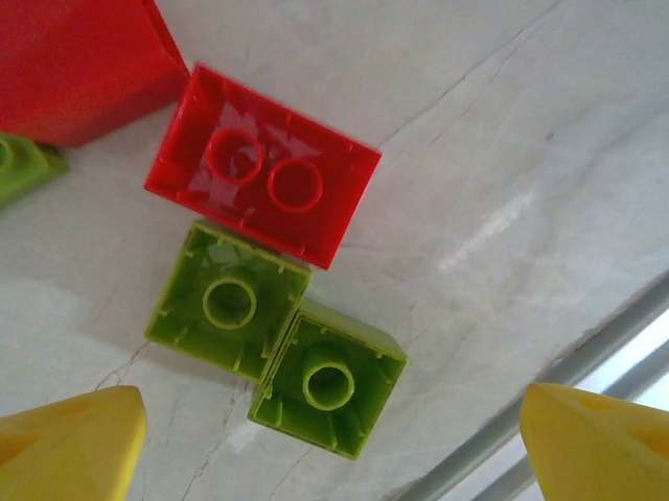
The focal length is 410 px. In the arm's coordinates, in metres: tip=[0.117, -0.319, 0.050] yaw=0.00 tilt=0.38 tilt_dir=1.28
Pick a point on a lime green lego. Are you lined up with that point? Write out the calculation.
Lime green lego: at (28, 164)
Spot straight below the gripper: (323, 373)
Offset right in the image ≈ -0.074 m
Offset up in the image ≈ 0.057 m
Image right, in the arm's axes = (cos(yaw), sin(yaw)) = (cos(0.00), sin(0.00)) = (1.000, 0.000)
Image up, in the arm's axes = (-sin(yaw), cos(yaw)) = (0.000, 1.000)
Move = offset right × image right + offset up × image up = -0.074 × (1.000, 0.000) + 0.057 × (0.000, 1.000) = (-0.074, 0.057) m
Target = tip + move = (0.117, -0.319) + (-0.074, 0.057) = (0.043, -0.262) m
Distance to move = √((-0.074)² + 0.057²) = 0.093 m
Lined up (within 0.02 m)? 0.093 ≥ 0.02, so no
